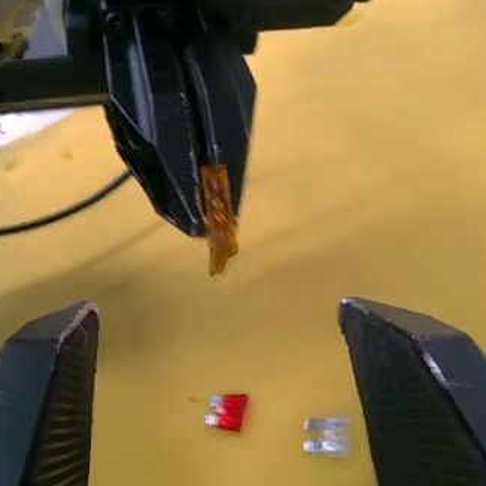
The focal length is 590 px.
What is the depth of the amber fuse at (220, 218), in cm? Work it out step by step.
True span: about 2.1 cm
Edge pixels: (216, 165), (225, 267)
Span in the image = sqrt((225 - 216)^2 + (267 - 165)^2) = 102 px
Depth = focal length * true span / span in the image = 590 * 2.1 / 102 = 12.1 cm
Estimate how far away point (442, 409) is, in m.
0.066
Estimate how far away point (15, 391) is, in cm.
6.8
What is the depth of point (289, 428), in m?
0.259
